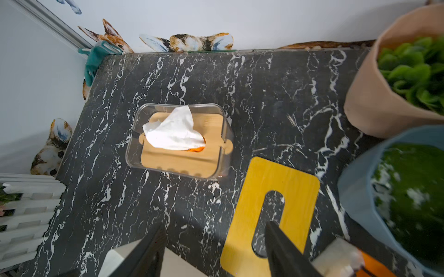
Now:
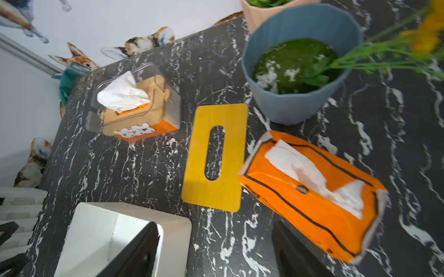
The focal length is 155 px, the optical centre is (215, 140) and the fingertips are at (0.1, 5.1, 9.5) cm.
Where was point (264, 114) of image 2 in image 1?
[339, 200]
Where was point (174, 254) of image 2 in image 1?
out of view
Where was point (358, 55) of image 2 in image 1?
out of view
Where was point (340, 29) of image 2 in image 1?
out of view
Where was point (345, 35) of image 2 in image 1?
out of view
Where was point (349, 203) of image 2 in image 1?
out of view
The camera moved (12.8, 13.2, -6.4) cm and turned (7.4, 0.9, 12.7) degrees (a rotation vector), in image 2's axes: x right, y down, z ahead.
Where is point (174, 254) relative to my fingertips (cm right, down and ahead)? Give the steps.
Same point in image 1: out of view, so can't triangulate
Depth ≈ 25.7 cm
Right of the camera ≈ -6.8 cm
Down from the camera ≈ 17.6 cm
Offset = (right, down, depth) - fingertips = (-6.8, 17.6, 25.7) - (0.1, 5.1, 9.5) = (-6.9, 12.5, 16.2) cm
If I closed now, would that point be between the fingertips? no
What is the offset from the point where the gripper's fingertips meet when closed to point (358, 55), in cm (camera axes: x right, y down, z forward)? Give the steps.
Same point in image 1: out of view, so can't triangulate
Depth ≈ 15.4 cm
Right of the camera ≈ 14.2 cm
Down from the camera ≈ -7.9 cm
Offset = (right, down, depth) - fingertips = (14.2, -7.9, 15.4) - (0.1, 5.1, 9.5) = (14.1, -13.0, 5.9) cm
If I closed now, would that point be between the fingertips? no
